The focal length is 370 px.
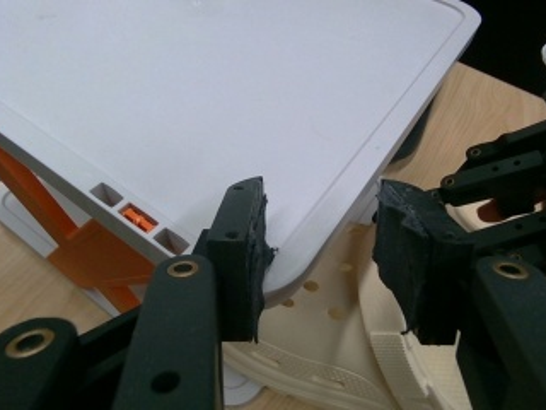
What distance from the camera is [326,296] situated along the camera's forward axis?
280mm

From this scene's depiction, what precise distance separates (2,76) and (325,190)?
0.135 metres

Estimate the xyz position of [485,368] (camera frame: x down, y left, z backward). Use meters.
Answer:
(0.029, -0.038, -0.064)

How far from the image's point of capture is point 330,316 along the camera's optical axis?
0.892 ft

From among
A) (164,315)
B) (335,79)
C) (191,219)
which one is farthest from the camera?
(335,79)

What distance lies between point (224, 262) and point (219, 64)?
0.392ft

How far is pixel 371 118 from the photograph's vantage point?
154 mm

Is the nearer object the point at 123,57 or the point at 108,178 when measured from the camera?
the point at 108,178

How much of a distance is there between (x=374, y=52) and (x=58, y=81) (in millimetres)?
145

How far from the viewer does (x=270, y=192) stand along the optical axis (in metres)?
0.117

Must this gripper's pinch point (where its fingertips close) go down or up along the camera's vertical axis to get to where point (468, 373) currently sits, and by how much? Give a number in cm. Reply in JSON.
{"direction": "down", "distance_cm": 2.4}

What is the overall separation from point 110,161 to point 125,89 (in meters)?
0.040

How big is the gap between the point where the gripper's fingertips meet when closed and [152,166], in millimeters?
60

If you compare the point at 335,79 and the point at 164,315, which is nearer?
the point at 164,315

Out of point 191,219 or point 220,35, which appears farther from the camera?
point 220,35

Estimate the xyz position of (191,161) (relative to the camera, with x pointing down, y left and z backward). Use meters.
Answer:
(-0.015, 0.028, -0.132)

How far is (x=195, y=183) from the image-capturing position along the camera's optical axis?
122 mm

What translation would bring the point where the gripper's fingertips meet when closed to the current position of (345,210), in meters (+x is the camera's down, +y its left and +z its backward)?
(-0.006, -0.010, -0.007)

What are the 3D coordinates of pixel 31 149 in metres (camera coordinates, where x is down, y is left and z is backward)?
(-0.018, 0.079, -0.123)

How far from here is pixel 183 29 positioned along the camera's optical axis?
0.181 m

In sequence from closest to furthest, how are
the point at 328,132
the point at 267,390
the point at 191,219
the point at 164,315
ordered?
the point at 164,315
the point at 191,219
the point at 328,132
the point at 267,390

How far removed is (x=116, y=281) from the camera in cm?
18.0

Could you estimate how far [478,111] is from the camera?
45.7cm

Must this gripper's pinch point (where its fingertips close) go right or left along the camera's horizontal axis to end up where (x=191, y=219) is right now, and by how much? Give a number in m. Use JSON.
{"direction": "left", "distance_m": 0.036}

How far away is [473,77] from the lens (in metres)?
0.503

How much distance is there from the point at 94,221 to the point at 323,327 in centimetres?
18.8
